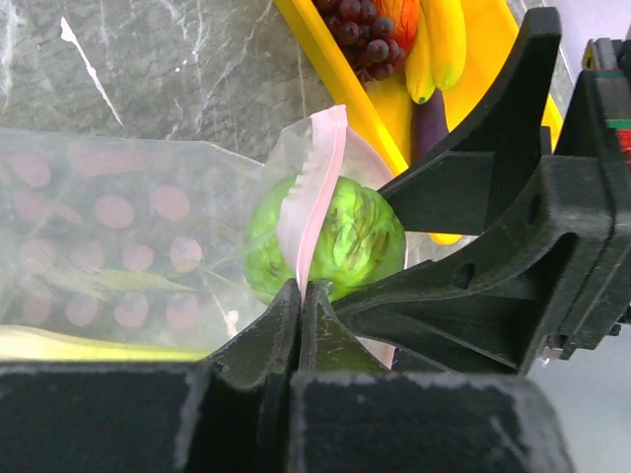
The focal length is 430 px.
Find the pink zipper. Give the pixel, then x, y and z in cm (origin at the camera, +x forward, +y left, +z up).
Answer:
(321, 177), at (15.7, -0.3, 2.1)

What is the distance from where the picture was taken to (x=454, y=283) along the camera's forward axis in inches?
5.18

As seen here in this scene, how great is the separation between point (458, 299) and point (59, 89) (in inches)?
14.72

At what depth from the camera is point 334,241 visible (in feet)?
0.539

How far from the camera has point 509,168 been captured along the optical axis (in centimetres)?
17.5

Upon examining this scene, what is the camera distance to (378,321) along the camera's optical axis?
0.175 m

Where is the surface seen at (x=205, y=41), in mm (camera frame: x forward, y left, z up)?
(414, 106, 189)

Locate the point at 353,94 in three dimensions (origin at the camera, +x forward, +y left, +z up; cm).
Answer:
(40.7, -3.7, 13.6)

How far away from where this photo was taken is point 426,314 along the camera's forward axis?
6.30 inches

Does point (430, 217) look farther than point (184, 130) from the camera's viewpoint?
No

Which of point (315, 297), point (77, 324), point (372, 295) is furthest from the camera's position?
point (77, 324)

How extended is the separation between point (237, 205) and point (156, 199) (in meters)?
0.074

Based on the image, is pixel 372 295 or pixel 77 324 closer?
pixel 372 295

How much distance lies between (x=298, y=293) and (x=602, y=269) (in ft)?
0.262

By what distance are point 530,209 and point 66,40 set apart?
408 millimetres

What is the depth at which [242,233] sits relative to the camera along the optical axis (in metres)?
0.419

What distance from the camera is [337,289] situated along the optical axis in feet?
0.565

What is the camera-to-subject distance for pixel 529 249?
0.333 feet
